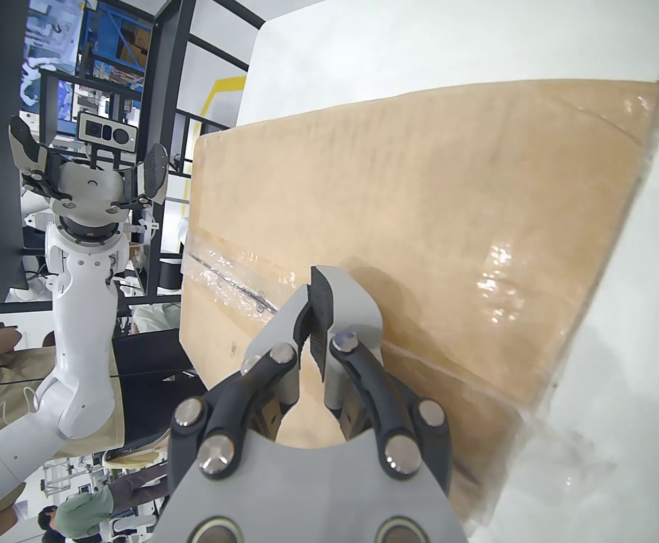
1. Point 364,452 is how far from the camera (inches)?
Somewhere near 2.3 in.
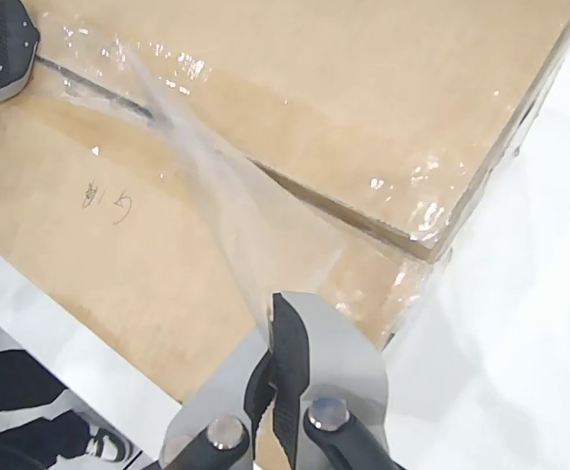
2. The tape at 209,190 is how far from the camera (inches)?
Somewhere near 7.9 in.
